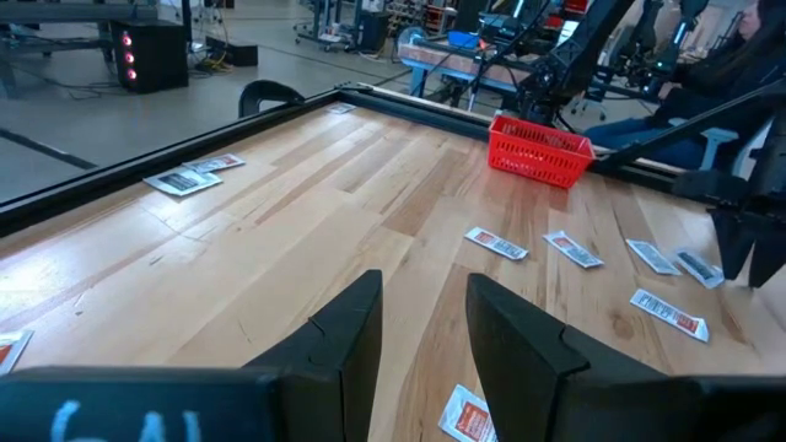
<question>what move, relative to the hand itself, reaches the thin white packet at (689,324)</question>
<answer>It's 257 millimetres right, 152 millimetres down and 211 millimetres forward.</answer>
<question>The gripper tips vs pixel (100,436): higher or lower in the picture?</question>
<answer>In the picture, the gripper tips appear higher than pixel (100,436).</answer>
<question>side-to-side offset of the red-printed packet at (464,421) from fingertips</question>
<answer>Probably 31 millimetres right.</answer>
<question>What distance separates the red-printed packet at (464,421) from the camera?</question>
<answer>Roughly 239 millimetres from the viewpoint.</answer>
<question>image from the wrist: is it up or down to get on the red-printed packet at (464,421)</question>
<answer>Head down to aim at the red-printed packet at (464,421).</answer>
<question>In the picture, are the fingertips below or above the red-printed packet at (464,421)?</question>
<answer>The fingertips appear above the red-printed packet at (464,421) in the picture.</answer>
